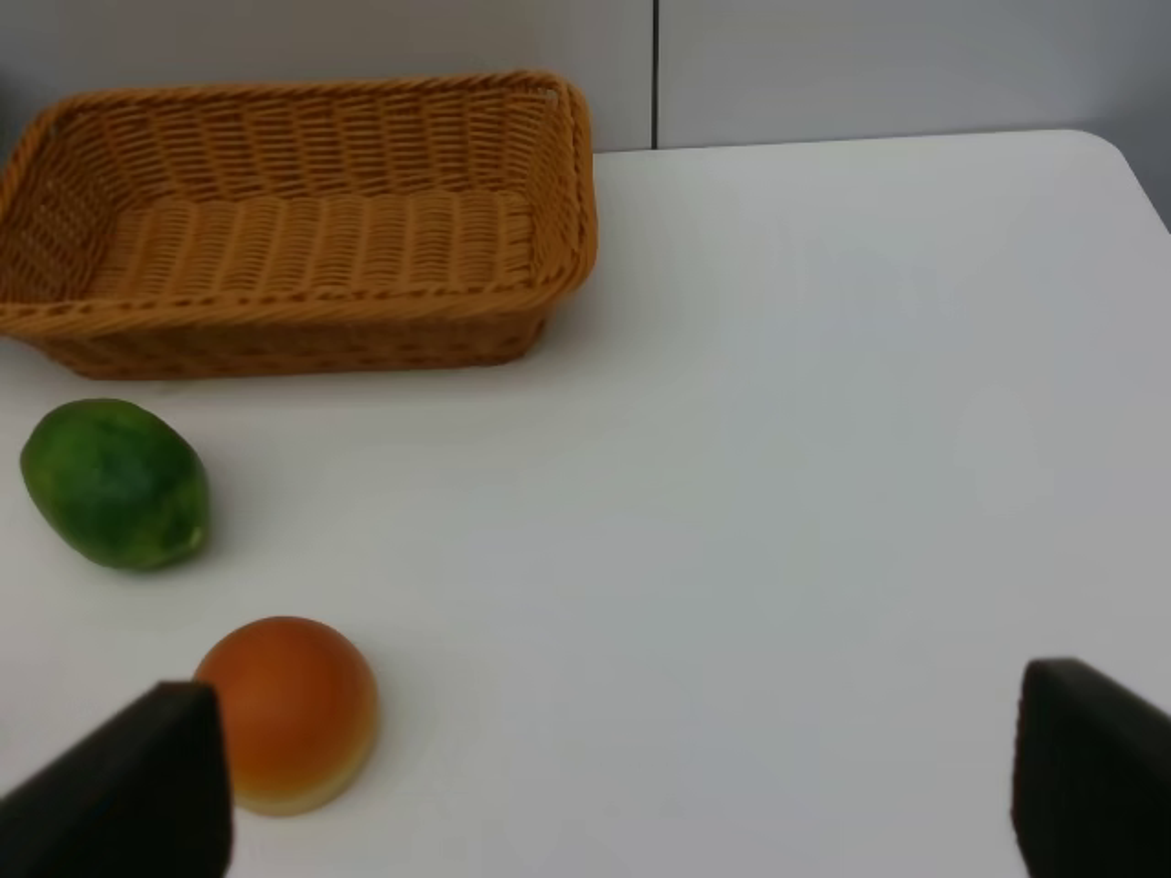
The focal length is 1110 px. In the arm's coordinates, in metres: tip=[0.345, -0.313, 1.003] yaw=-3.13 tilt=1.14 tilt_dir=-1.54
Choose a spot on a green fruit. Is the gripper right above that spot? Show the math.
Green fruit: pixel (116, 483)
Where the gripper would land: below the image
Gap right in the image ≈ -0.186 m
Gap up in the image ≈ 0.231 m
Image right, in the arm's axes = (cos(yaw), sin(yaw)) = (cos(-3.13), sin(-3.13)) = (-1.000, -0.012)
Image up, in the arm's axes = (-sin(yaw), cos(yaw)) = (0.012, -1.000)
Move = gap right × image right + gap up × image up = -0.186 × (-1.000, -0.012) + 0.231 × (0.012, -1.000) = (0.189, -0.229) m
Target = tip + move = (0.345, -0.313) + (0.189, -0.229) = (0.534, -0.542) m
Distance to move = √(0.189² + (-0.229)²) = 0.297 m
Lined up (within 0.02 m)? 0.297 ≥ 0.02, so no
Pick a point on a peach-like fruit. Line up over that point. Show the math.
Peach-like fruit: pixel (290, 710)
Where the gripper would land: below the image
Gap right in the image ≈ -0.104 m
Gap up in the image ≈ 0.132 m
Image right, in the arm's axes = (cos(yaw), sin(yaw)) = (cos(-3.13), sin(-3.13)) = (-1.000, -0.012)
Image up, in the arm's axes = (-sin(yaw), cos(yaw)) = (0.012, -1.000)
Move = gap right × image right + gap up × image up = -0.104 × (-1.000, -0.012) + 0.132 × (0.012, -1.000) = (0.106, -0.131) m
Target = tip + move = (0.345, -0.313) + (0.106, -0.131) = (0.451, -0.444) m
Distance to move = √(0.106² + (-0.131)²) = 0.169 m
Lined up before the move (within 0.02 m)? 0.169 ≥ 0.02, so no
